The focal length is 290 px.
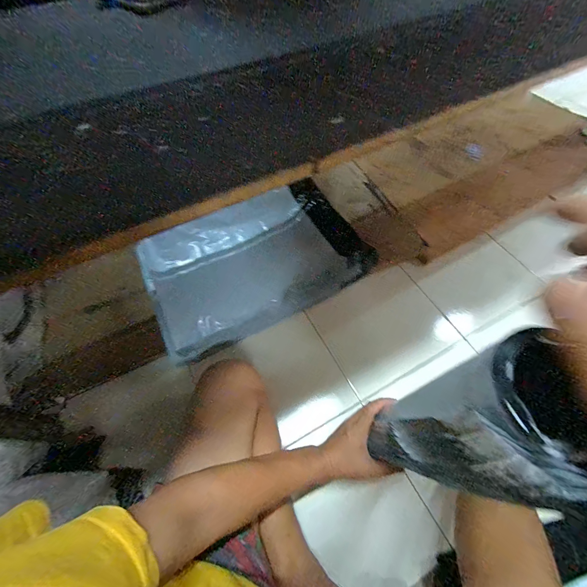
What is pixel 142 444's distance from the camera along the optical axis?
0.593m

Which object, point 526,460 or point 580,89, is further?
point 580,89

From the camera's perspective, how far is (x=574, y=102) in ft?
3.883

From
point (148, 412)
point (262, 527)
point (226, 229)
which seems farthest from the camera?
point (226, 229)

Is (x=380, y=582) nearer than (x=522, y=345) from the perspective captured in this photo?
No

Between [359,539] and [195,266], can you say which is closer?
[359,539]

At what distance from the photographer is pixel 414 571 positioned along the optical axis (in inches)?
18.93

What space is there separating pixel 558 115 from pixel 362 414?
1.395m

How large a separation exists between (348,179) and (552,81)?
42.27 inches

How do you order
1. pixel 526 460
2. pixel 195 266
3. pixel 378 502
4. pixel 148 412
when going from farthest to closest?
pixel 195 266, pixel 148 412, pixel 378 502, pixel 526 460

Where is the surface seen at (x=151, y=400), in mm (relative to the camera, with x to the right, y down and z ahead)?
(-300, 227, 613)

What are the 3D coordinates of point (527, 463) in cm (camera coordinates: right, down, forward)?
(13.0, 9.5, 16.2)

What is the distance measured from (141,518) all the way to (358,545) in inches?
16.38

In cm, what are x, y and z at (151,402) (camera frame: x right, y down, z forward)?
(-30.0, 23.0, 61.4)

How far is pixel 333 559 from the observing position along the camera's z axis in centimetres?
51.0

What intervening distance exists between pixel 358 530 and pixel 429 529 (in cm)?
12.3

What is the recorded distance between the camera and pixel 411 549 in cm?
49.4

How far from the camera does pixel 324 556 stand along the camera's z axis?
0.512m

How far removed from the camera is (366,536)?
0.518 m

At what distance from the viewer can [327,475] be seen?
1.496 ft

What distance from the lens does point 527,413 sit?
0.569ft

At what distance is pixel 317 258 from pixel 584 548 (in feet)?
2.406

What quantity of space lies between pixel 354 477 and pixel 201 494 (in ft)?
0.784
